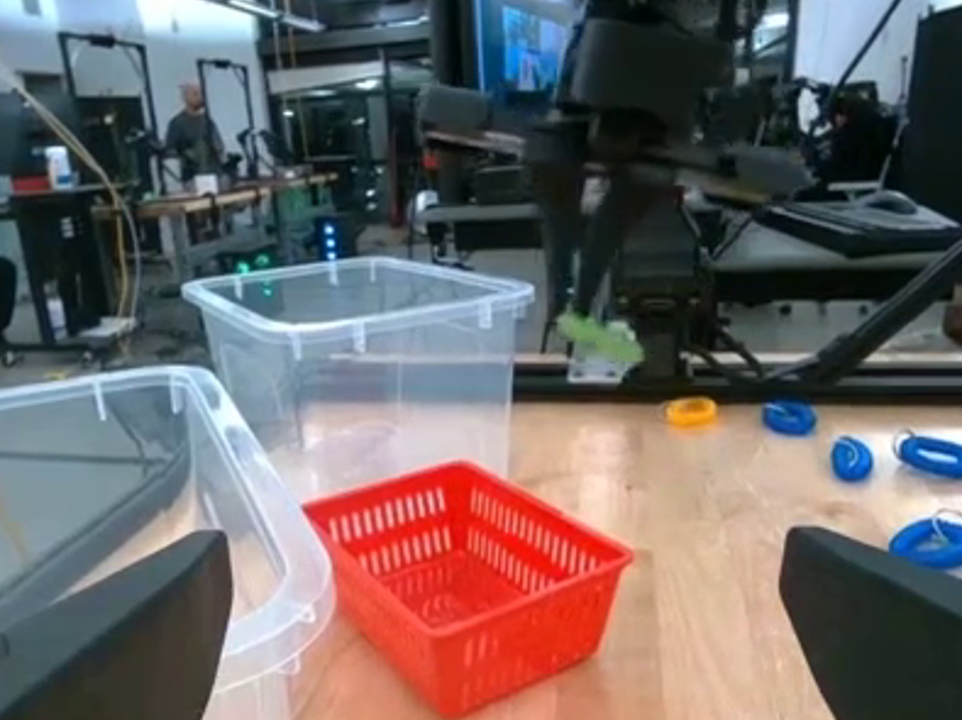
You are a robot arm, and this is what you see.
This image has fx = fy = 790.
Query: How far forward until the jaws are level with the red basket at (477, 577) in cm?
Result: Approximately 29.2 cm.
